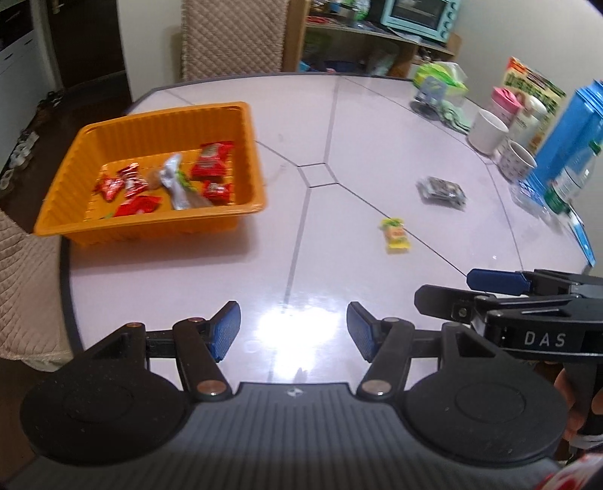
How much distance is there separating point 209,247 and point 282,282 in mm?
93

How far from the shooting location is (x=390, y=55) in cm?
115.3

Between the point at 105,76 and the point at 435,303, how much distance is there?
3.219m

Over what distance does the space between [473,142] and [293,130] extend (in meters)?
0.434

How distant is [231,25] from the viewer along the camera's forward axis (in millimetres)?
887

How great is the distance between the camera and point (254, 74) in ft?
1.963

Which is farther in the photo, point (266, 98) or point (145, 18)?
point (145, 18)

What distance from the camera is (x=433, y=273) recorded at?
33.5cm

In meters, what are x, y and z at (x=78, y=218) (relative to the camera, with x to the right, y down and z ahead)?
(-0.289, -0.027, 0.294)

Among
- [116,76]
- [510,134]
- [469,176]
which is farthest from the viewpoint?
[116,76]

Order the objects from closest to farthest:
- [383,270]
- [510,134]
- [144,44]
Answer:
[383,270] < [510,134] < [144,44]

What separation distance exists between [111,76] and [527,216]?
3.261 meters

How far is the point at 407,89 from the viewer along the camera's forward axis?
67.9cm

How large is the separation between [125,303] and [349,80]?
69.6cm

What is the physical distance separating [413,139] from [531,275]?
423mm

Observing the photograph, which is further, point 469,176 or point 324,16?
point 324,16

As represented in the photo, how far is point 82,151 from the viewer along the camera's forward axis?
316mm

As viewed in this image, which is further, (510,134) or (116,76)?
(116,76)

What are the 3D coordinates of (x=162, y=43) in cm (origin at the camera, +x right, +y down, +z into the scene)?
(-64.0, -95.3, 101.4)

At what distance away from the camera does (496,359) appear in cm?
6.0

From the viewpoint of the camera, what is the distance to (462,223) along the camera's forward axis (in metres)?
0.396

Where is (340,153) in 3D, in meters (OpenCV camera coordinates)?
(0.077, -0.139, 0.445)

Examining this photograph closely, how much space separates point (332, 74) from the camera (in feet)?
2.145
